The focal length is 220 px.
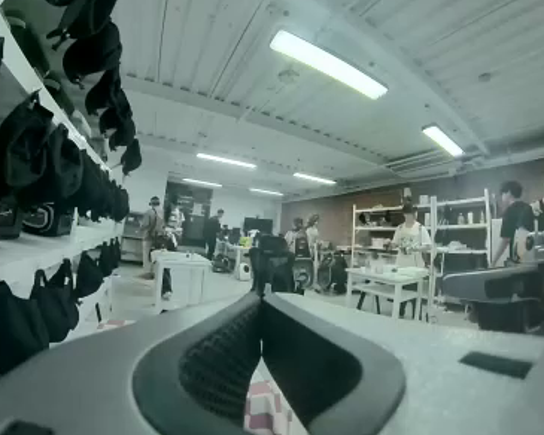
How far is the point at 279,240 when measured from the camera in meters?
2.357

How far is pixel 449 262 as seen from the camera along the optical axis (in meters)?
3.366

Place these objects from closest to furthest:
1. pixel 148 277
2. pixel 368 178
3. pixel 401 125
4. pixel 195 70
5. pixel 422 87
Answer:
1. pixel 422 87
2. pixel 195 70
3. pixel 401 125
4. pixel 148 277
5. pixel 368 178

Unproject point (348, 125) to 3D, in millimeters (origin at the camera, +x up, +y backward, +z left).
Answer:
(1376, -3187, -1184)

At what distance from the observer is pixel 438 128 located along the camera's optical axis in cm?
225.3

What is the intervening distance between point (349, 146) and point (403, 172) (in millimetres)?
1466

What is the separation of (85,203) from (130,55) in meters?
2.187

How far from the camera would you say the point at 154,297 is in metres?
2.966

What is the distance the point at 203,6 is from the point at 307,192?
4.610 m

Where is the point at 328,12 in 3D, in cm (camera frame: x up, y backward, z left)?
(139.5, -116.3, -42.6)

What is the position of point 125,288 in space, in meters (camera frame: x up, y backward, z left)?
(-1.152, -3.036, 2.206)

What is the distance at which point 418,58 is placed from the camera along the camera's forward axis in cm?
163.7

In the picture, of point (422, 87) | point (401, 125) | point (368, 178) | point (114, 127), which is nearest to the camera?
point (114, 127)

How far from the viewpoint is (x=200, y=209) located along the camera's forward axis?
15.363ft

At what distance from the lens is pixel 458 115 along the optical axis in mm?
2157

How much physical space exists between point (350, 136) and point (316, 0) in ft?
8.688

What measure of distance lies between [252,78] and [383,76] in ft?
4.733

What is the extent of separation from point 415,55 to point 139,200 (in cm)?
494.6

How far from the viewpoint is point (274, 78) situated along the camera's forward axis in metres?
2.208

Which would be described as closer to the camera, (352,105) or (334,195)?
(352,105)

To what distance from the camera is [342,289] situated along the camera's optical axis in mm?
4489

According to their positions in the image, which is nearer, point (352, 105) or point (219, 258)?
point (352, 105)

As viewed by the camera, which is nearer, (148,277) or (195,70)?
(195,70)
